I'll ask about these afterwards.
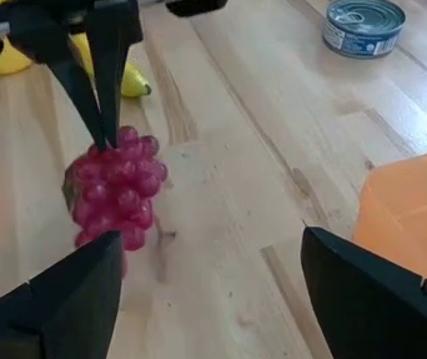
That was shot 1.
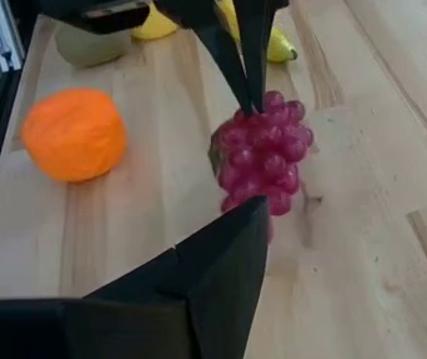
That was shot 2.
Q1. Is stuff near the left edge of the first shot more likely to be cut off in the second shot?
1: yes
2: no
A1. 2

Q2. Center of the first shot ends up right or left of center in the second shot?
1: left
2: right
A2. 2

